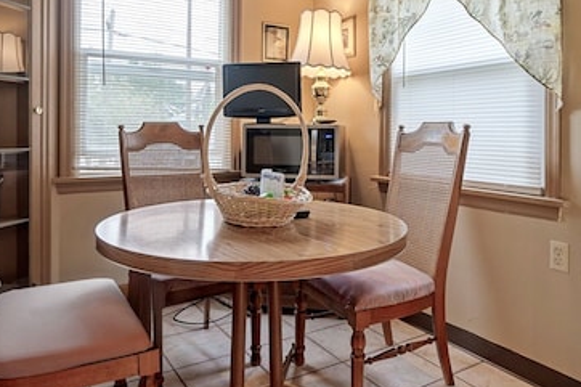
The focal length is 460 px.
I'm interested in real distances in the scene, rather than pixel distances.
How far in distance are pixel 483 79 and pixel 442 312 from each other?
1.13 meters

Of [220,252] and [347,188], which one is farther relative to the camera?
[347,188]

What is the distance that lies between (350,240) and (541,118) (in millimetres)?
1175

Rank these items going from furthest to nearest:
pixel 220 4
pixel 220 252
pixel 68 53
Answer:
pixel 220 4 > pixel 68 53 > pixel 220 252

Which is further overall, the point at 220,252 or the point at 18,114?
the point at 18,114

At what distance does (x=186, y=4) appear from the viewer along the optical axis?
9.78ft

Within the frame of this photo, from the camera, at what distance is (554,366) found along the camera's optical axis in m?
2.04

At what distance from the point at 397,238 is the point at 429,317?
138 cm

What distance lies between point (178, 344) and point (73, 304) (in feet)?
3.48

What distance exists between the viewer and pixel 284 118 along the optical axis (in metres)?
3.03

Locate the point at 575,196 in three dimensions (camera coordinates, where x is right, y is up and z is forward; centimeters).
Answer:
(117, -1, 189)

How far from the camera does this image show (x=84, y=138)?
2.76 meters

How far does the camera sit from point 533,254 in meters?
2.07

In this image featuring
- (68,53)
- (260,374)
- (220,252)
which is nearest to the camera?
(220,252)

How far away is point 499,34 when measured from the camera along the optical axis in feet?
6.55

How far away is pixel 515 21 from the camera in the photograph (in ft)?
6.32

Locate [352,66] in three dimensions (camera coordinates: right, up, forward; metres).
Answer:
(0.42, 0.87, 3.03)

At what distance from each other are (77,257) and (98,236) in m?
1.50

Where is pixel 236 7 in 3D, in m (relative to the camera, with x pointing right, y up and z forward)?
(-0.38, 1.31, 3.09)

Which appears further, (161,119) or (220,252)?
(161,119)

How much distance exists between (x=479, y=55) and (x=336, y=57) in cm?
97

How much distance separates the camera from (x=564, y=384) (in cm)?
200

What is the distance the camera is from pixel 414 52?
2.57m
